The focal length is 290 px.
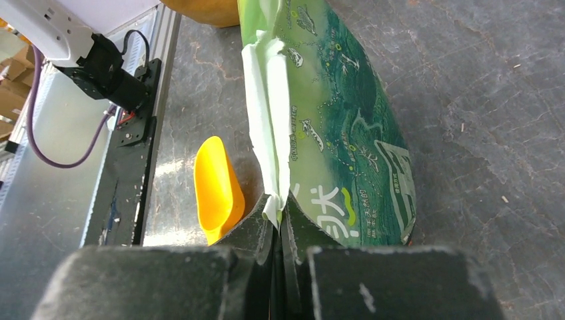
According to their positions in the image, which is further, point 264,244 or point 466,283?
point 264,244

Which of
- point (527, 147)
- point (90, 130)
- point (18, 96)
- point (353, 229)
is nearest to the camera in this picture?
point (353, 229)

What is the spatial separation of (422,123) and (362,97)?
14.6 centimetres

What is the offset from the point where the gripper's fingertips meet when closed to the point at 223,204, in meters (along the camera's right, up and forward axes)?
(-0.071, -0.038, 0.214)

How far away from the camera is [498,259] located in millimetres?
240

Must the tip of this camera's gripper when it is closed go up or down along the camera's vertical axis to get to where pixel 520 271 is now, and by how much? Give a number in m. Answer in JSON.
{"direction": "down", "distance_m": 0.072}

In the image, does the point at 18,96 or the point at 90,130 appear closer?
the point at 90,130

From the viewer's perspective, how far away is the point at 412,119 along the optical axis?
1.047 ft

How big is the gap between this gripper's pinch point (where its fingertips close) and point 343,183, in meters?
0.039

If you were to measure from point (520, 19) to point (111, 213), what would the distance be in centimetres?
62.2

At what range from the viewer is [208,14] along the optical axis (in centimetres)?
47.1

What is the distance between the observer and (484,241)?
248 mm

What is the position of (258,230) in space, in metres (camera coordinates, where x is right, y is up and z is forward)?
(-0.007, -0.022, 0.091)

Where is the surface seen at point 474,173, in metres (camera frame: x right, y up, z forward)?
(0.184, -0.012, 0.272)

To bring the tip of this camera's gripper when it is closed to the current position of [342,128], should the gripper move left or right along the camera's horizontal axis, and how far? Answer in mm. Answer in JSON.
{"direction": "right", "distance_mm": 38}

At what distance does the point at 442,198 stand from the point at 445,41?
192 millimetres

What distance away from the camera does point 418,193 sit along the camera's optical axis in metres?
0.288

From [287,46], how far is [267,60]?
24 mm

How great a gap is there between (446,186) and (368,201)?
0.483ft

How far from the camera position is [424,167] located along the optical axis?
0.294m

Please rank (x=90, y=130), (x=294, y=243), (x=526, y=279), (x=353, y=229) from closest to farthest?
(x=294, y=243), (x=353, y=229), (x=526, y=279), (x=90, y=130)

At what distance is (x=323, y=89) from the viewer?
166 millimetres

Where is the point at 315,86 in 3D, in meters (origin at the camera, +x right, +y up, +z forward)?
(0.019, 0.041, 0.160)

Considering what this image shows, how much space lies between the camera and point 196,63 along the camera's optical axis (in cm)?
55.0

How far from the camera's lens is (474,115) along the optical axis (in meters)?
0.292

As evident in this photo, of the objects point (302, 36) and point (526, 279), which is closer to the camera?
point (302, 36)

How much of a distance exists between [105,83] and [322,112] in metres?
0.456
